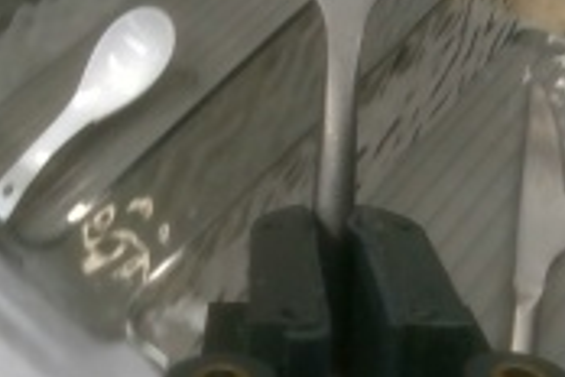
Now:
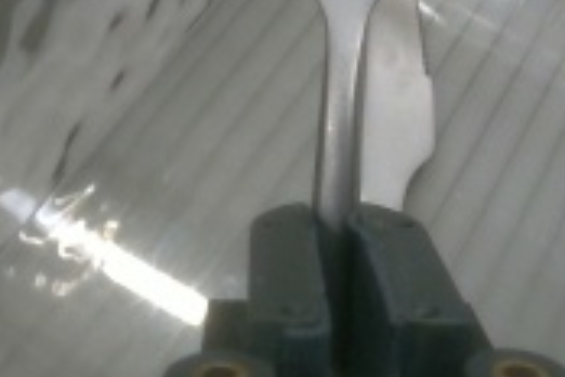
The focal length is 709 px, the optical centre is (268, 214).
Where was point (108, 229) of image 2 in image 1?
hidden
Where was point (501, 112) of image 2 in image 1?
out of view
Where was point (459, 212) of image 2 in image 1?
out of view
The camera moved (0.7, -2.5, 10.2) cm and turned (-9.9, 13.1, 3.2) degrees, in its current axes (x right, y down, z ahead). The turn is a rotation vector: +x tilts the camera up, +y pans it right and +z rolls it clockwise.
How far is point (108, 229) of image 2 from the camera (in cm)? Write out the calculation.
In image 1: hidden, so can't triangulate
Depth by eye ≈ 18.7 cm
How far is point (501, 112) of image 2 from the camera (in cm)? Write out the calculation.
In image 1: out of view, so can't triangulate
Depth by eye ≈ 21.2 cm
